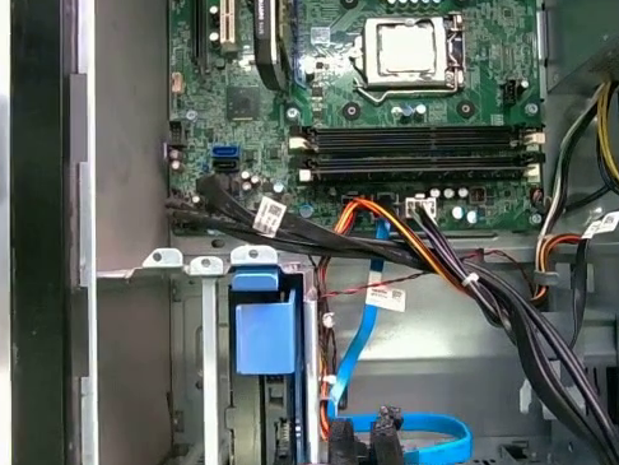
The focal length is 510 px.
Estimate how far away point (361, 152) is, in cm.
32.1
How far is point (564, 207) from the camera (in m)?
0.333
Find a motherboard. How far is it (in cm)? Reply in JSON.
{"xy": [348, 65], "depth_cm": 33.0}
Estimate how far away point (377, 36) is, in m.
0.326
